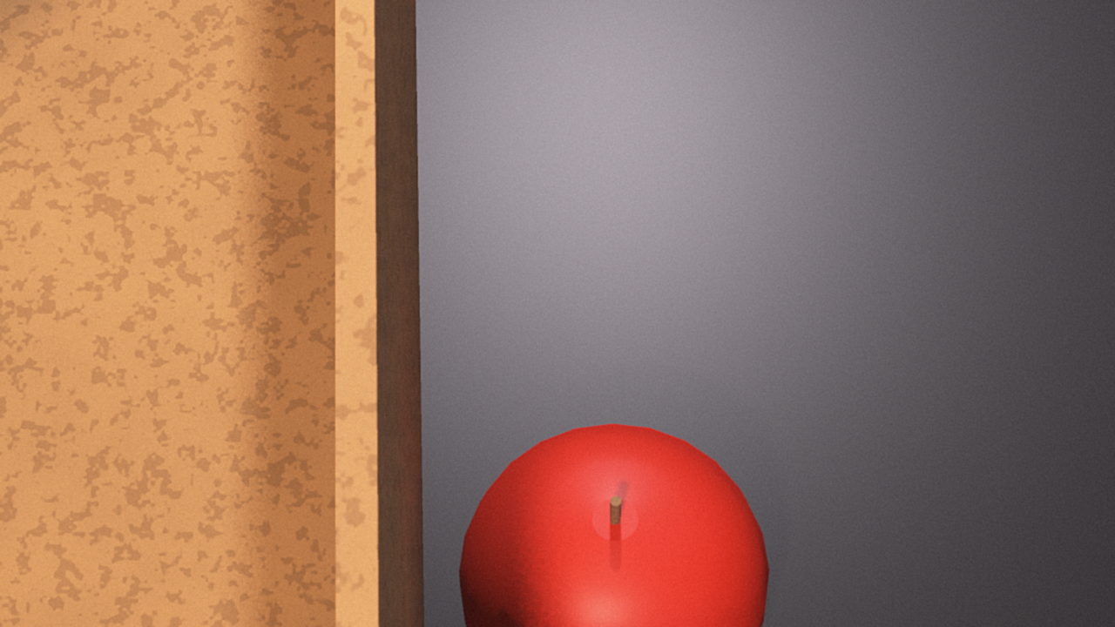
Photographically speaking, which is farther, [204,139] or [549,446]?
[204,139]

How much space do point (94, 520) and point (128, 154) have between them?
0.104 meters

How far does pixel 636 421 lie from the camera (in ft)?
2.767

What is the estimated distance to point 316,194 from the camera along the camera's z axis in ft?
2.858

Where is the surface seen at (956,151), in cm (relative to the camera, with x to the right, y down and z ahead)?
(10.4, -4.2, 87.9)

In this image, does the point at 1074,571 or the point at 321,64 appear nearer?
the point at 1074,571

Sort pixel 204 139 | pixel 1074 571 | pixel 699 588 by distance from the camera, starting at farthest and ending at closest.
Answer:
pixel 204 139, pixel 1074 571, pixel 699 588

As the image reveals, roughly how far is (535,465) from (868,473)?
103 millimetres

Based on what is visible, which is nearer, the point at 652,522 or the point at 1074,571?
the point at 652,522

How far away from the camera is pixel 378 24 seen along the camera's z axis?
65.7cm

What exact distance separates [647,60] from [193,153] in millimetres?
122

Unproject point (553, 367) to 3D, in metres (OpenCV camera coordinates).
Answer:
(-0.001, 0.014, 0.851)

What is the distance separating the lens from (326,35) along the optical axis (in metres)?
0.894

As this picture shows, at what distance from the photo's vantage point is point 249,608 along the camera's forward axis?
0.817 m

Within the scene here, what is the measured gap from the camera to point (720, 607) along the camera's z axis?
29.97 inches

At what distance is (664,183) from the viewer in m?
0.875

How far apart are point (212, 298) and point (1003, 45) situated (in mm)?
219

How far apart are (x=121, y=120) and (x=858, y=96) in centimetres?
19.3

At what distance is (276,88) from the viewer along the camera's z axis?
0.886 metres

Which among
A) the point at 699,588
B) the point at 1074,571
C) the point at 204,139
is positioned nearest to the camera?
the point at 699,588

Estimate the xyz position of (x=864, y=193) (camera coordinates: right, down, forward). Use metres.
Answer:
(0.079, -0.031, 0.874)

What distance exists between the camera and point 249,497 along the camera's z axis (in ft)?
2.727
